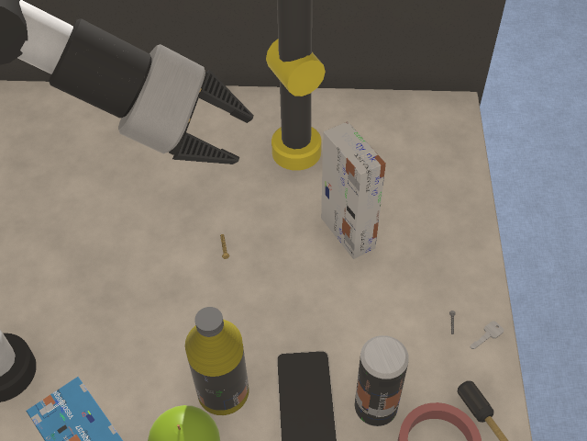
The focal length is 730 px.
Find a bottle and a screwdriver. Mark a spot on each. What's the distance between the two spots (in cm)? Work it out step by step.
Bottle: at (217, 363), depth ≈ 80.3 cm
Screwdriver: at (479, 406), depth ≈ 87.7 cm
Offset in the image plane ≈ 31.4 cm
Depth offset = 87.7 - 80.3 = 7.4 cm
Total distance = √(offset in the image plane² + depth offset²) = √(31.4² + 7.4²) = 32.3 cm
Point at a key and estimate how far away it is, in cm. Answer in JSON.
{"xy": [489, 333], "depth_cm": 96.3}
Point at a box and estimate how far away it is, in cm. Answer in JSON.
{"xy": [351, 188], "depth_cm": 94.7}
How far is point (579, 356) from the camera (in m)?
1.785
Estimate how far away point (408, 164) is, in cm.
115.9
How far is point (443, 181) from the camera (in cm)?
113.6
